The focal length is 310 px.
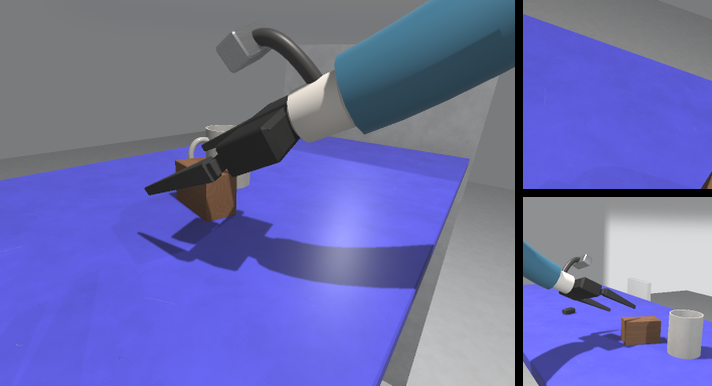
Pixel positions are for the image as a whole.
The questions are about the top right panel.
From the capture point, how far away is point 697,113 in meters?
0.402

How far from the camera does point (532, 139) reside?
0.287 m

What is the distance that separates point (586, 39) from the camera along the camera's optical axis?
49.9 centimetres

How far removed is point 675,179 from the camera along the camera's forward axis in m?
0.290

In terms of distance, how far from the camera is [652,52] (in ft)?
9.609

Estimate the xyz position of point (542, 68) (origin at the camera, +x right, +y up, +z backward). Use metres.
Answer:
(-0.094, 0.031, -0.391)

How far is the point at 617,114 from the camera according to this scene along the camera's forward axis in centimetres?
35.4

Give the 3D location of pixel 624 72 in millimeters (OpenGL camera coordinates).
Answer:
(11, 31, -440)

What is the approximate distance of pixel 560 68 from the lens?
402 mm

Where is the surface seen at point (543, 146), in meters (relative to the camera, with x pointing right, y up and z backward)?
(-0.068, -0.047, -0.284)

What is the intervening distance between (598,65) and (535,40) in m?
0.098

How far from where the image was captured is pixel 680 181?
29.0cm

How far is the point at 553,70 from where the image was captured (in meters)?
0.394
